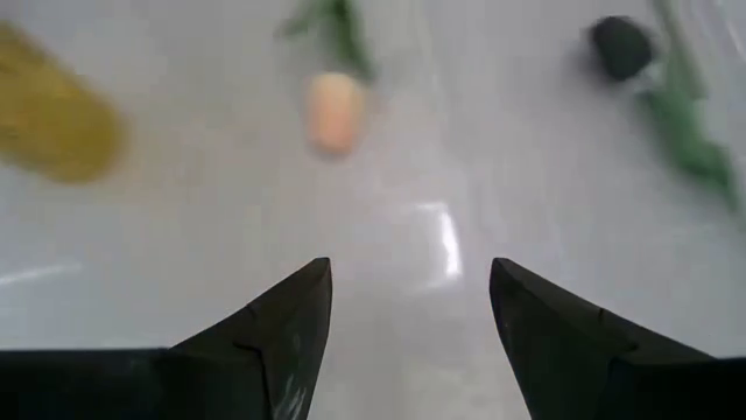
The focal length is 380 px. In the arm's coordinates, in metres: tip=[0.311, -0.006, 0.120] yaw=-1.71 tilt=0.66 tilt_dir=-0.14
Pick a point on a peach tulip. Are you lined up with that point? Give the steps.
Peach tulip: at (335, 111)
Going straight down, the gripper lands at: (395, 303)
Error right in the picture ≈ -0.037 m
Error up in the picture ≈ 0.110 m
Picture right, in the arm's axes = (cos(yaw), sin(yaw)) = (cos(-1.71), sin(-1.71)) = (-0.139, -0.990)
Picture up, in the arm's axes = (-sin(yaw), cos(yaw)) = (0.990, -0.139)
Move = error right × picture right + error up × picture up = -0.037 × (-0.139, -0.990) + 0.110 × (0.990, -0.139) = (0.114, 0.021) m
Goal = tip + move = (0.311, -0.006) + (0.114, 0.021) = (0.425, 0.015) m
Length of the move = √(0.114² + 0.021²) = 0.116 m
Lined up (within 0.02 m)? 0.116 ≥ 0.02, so no
